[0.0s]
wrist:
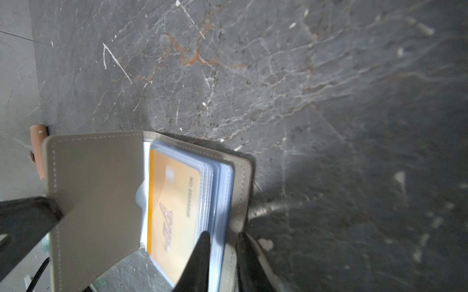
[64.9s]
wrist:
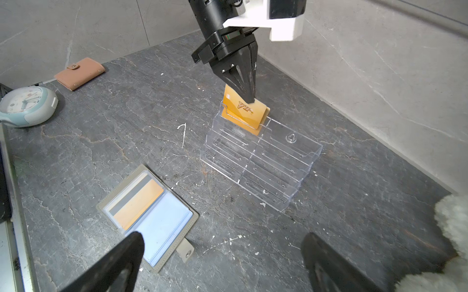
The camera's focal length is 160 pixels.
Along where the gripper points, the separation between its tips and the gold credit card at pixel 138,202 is 16cm.
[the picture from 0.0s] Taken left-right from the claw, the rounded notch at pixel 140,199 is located 7cm left.
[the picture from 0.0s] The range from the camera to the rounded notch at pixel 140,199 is 14cm.
